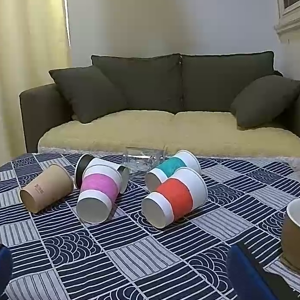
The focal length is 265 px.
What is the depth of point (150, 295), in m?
0.268
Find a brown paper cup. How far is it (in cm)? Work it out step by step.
Position in the image: (46, 188)
Edges: (23, 203), (68, 174)
Size in the image = sqrt((68 - 23)^2 + (203 - 174)^2) = 54 px
Physical size ≈ 10.2 cm
Depth = focal length * physical size / size in the image = 265 * 10.2 / 54 = 50.1 cm
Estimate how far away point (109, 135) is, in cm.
105.4
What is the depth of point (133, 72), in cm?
141.4
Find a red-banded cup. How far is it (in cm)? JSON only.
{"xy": [174, 196], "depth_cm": 38.5}
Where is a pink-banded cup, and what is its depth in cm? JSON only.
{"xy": [99, 189], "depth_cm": 42.1}
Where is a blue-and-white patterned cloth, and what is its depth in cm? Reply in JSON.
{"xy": [120, 276], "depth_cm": 30.6}
